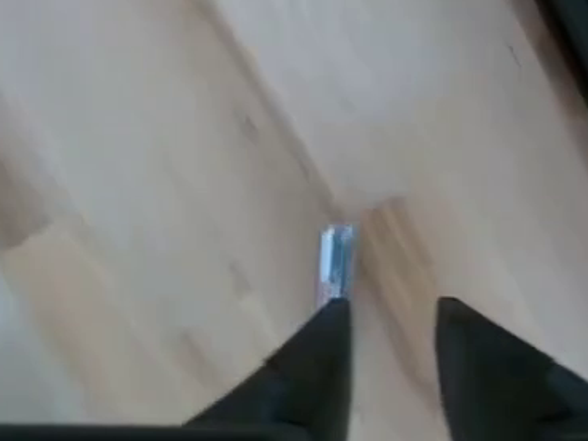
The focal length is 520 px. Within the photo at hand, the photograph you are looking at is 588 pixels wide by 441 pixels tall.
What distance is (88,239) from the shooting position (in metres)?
0.212

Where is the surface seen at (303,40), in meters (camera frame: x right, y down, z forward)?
(0.004, -0.064, 0.186)

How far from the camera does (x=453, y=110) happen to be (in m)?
0.179

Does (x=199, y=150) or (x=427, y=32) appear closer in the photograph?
(x=427, y=32)

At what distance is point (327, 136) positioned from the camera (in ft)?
0.620

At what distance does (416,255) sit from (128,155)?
0.115 metres

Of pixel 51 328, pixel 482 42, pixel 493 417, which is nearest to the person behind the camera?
pixel 493 417

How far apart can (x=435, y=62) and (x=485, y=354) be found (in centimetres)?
12.9

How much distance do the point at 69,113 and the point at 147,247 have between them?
0.059m

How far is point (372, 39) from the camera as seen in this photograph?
18.2cm

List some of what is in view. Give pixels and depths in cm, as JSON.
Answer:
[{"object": "silvery battery", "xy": [335, 260], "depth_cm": 19.3}, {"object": "worktop", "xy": [113, 136], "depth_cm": 20.5}]

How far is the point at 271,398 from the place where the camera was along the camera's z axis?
0.215 ft

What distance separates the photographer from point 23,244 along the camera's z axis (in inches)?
8.58

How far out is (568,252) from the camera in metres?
0.177

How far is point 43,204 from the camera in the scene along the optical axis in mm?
214

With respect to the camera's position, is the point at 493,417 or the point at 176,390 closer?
the point at 493,417

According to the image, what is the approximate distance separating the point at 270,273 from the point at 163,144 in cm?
6.3

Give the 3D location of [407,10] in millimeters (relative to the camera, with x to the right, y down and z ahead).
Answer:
(39, -72, 178)
